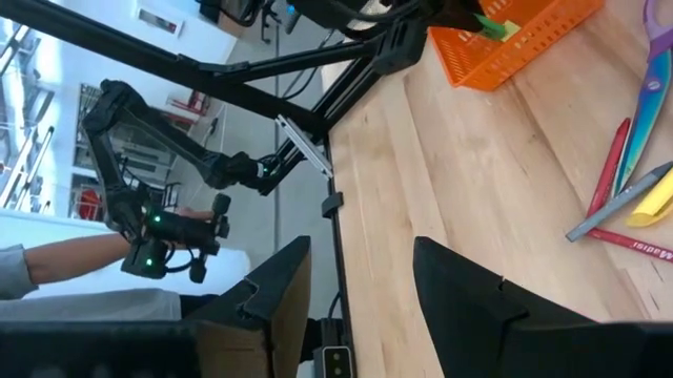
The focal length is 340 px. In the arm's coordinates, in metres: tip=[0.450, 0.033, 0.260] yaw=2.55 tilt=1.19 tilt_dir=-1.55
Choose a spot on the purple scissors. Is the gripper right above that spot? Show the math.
Purple scissors: at (655, 87)
Spot straight below the gripper: (647, 320)
Gap right in the image ≈ 0.067 m
Gap up in the image ≈ 0.161 m
Image right, in the arm's axes = (cos(yaw), sin(yaw)) = (cos(2.55), sin(2.55)) = (-0.830, 0.558)
Image up, in the arm's axes = (-sin(yaw), cos(yaw)) = (-0.558, -0.830)
Move = gap right · image right + gap up · image up = 0.067 · (-0.830, 0.558) + 0.161 · (-0.558, -0.830) = (-0.145, -0.096) m
Target = tip + move = (0.450, 0.033) + (-0.145, -0.096) = (0.305, -0.063) m
Length of the move = √((-0.145)² + (-0.096)²) = 0.174 m
Lined up (within 0.02 m)? 0.174 ≥ 0.02, so no
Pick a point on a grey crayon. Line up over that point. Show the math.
Grey crayon: at (648, 182)
Spot straight below the gripper: (647, 320)
Gap right in the image ≈ 0.037 m
Gap up in the image ≈ 0.092 m
Image right, in the arm's axes = (cos(yaw), sin(yaw)) = (cos(2.55), sin(2.55)) = (-0.830, 0.558)
Image up, in the arm's axes = (-sin(yaw), cos(yaw)) = (-0.558, -0.830)
Move = gap right · image right + gap up · image up = 0.037 · (-0.830, 0.558) + 0.092 · (-0.558, -0.830) = (-0.082, -0.056) m
Target = tip + move = (0.450, 0.033) + (-0.082, -0.056) = (0.368, -0.023) m
Length of the move = √((-0.082)² + (-0.056)²) = 0.099 m
Lined up before moving (within 0.02 m)? 0.099 ≥ 0.02, so no
